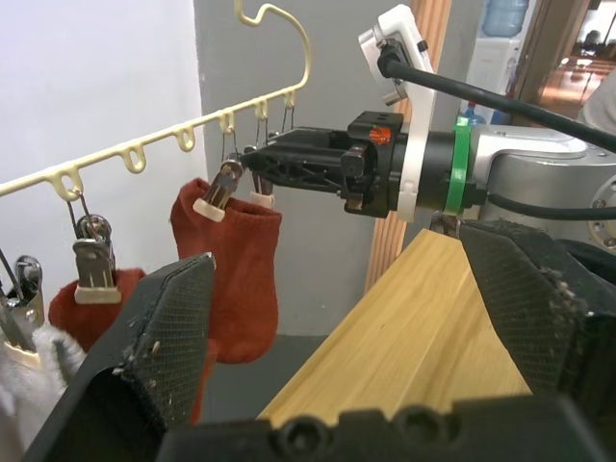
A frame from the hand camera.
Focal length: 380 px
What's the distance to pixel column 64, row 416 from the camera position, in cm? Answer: Somewhere near 5.8 cm.
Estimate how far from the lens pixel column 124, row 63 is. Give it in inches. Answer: Its depth is about 26.2 in.
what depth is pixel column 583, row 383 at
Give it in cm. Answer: That's 6.3 cm.
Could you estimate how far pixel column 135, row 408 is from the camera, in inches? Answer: Depth: 2.5 in.
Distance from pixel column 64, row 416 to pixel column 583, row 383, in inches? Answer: approx 3.3 in
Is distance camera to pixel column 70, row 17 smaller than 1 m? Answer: yes
